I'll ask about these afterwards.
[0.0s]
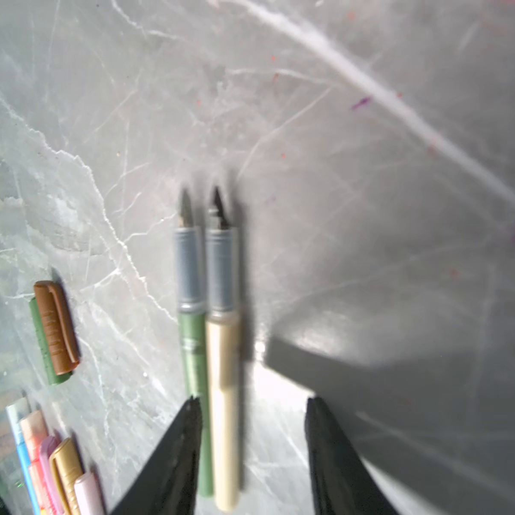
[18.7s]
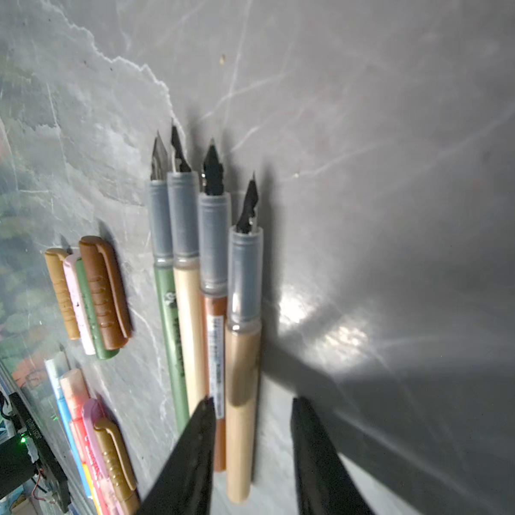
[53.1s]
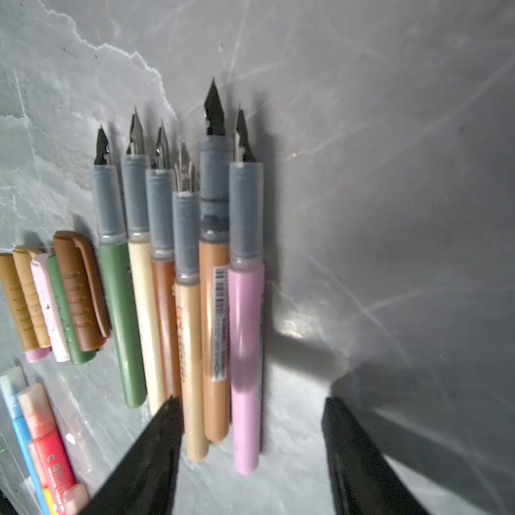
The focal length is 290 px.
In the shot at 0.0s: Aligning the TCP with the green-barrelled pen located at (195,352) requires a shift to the left.
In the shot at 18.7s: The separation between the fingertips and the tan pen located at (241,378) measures 1cm.
